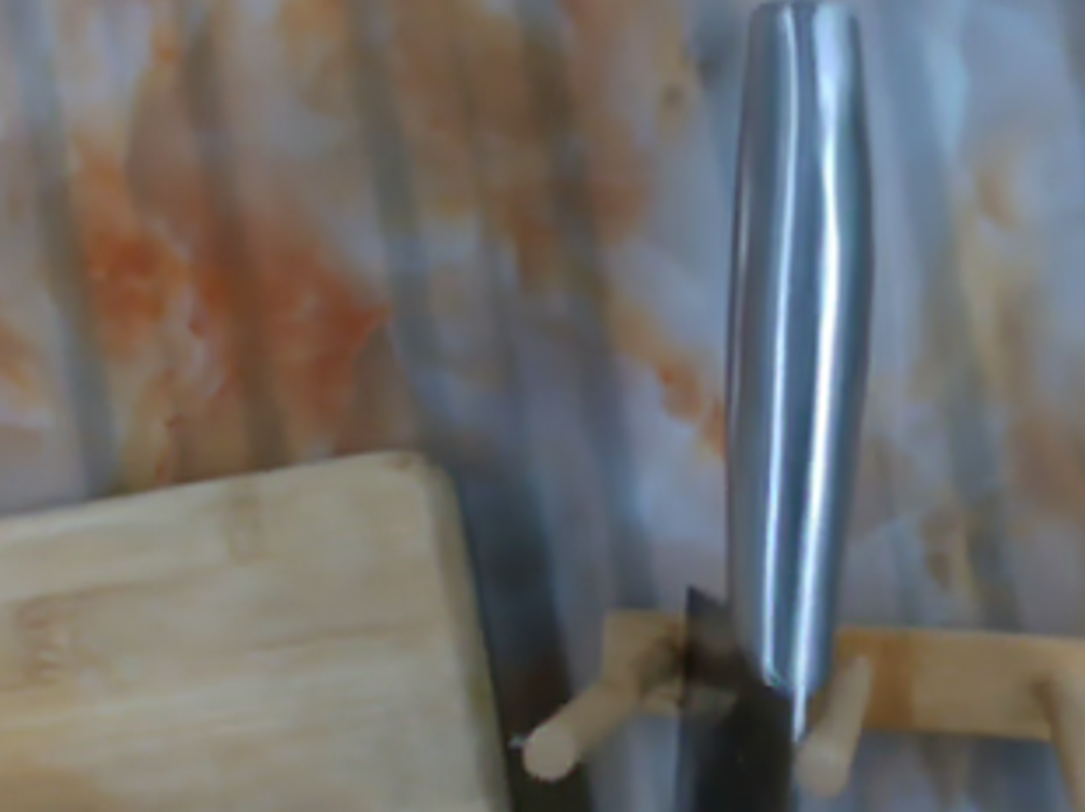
<question>Roughly how long would you say the grey handle at pixel 803,155 is? Report lengths in millimetres. Roughly is fine. Say it as you would aloud.</question>
<answer>one hundred sixteen millimetres</answer>
<question>Do you know how wide the grey handle at pixel 803,155 is? Report lengths in millimetres. Roughly is fine. Say it as you would aloud.</question>
<answer>twenty-four millimetres</answer>
<question>Measure the cutting board at pixel 180,656 to the knife at pixel 754,638, straight line. Report lengths in millimetres. Roughly is fine. Say it as you would aloud.</question>
<answer>one hundred fifty-five millimetres</answer>
<question>Okay, the grey handle at pixel 803,155 versus the cutting board at pixel 180,656: which one's closer to the camera?</question>
<answer>the grey handle</answer>
